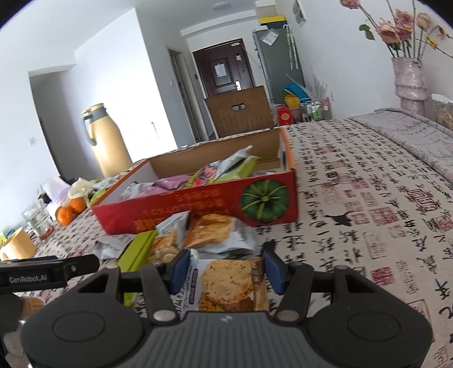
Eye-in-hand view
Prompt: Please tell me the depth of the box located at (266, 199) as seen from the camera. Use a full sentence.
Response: Along the camera's viewing axis, the box located at (266, 199) is 0.240 metres out.

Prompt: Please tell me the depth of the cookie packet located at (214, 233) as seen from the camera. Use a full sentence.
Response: Along the camera's viewing axis, the cookie packet located at (214, 233) is 0.222 metres out.

